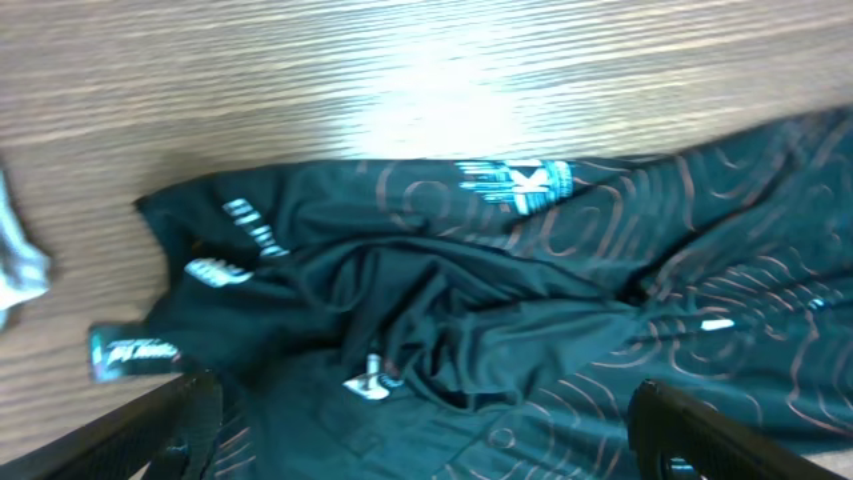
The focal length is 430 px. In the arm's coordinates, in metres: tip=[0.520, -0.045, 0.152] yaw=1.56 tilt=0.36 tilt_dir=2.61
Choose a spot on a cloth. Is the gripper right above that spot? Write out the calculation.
Cloth: pixel (24, 284)
Going straight down, the gripper lands at: (378, 270)
Gap right in the image ~ -0.161 m
Gap up in the image ~ -0.004 m
Image right, in the arm's axes = (cos(yaw), sin(yaw)) = (cos(1.56), sin(1.56)) = (0.011, 1.000)
Image up, in the arm's axes = (-sin(yaw), cos(yaw)) = (-1.000, 0.011)
Move = gap right * image right + gap up * image up = -0.161 * (0.011, 1.000) + (-0.004) * (-1.000, 0.011) = (0.002, -0.161) m
New position = tip + move = (0.520, -0.045) + (0.002, -0.161) = (0.522, -0.206) m
Distance to move = sqrt(0.002**2 + (-0.161)**2) = 0.161 m
Lined up (within 0.02 m)? 0.161 >= 0.02, so no
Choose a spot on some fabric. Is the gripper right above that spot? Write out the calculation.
Fabric: pixel (540, 282)
Going straight down, the gripper lands at: (378, 270)
Gap right in the image ~ 0.095 m
Gap up in the image ~ -0.013 m
Image right, in the arm's axes = (cos(yaw), sin(yaw)) = (cos(1.56), sin(1.56)) = (0.011, 1.000)
Image up, in the arm's axes = (-sin(yaw), cos(yaw)) = (-1.000, 0.011)
Move = gap right * image right + gap up * image up = 0.095 * (0.011, 1.000) + (-0.013) * (-1.000, 0.011) = (0.014, 0.095) m
New position = tip + move = (0.520, -0.045) + (0.014, 0.095) = (0.534, 0.050) m
Distance to move = sqrt(0.014**2 + 0.095**2) = 0.096 m
Lined up (within 0.02 m)? 0.096 >= 0.02, so no
